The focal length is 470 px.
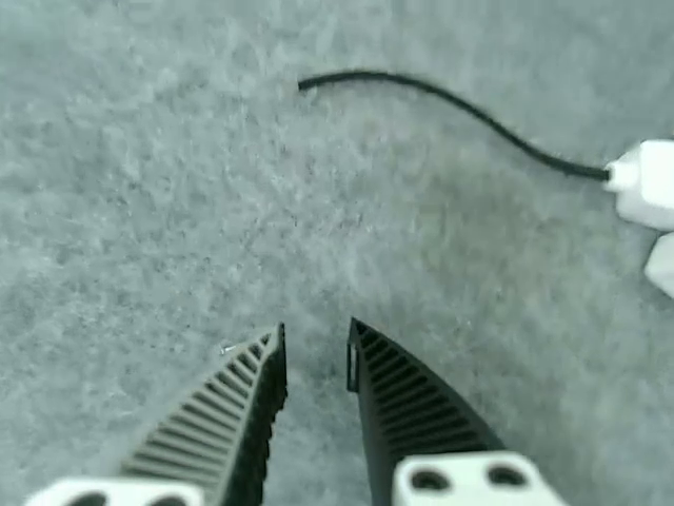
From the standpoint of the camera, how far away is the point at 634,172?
0.18 metres

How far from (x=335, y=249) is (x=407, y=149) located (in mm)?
49

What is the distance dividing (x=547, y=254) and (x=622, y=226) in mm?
37

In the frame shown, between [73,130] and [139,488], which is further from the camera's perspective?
[73,130]

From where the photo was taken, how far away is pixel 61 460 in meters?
0.14

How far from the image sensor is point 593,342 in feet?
0.59

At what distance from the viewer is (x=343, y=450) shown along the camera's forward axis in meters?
0.16

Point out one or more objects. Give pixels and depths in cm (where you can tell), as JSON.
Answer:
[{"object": "black cord", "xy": [447, 95]}, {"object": "white plug", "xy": [645, 181], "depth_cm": 17.9}]

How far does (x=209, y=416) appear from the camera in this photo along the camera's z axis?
91mm

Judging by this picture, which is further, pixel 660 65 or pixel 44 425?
pixel 660 65

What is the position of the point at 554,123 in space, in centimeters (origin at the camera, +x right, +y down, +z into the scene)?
(9.1, -5.4, 19.8)

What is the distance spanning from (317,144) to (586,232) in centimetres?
11.2

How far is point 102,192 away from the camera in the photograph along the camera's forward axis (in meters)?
0.16

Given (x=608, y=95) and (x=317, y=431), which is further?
(x=608, y=95)

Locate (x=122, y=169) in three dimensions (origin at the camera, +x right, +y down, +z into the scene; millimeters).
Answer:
(-74, -29, 166)

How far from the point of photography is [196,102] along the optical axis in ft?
0.57

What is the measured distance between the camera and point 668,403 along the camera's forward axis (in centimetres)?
18.1

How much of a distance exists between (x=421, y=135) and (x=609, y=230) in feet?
0.28
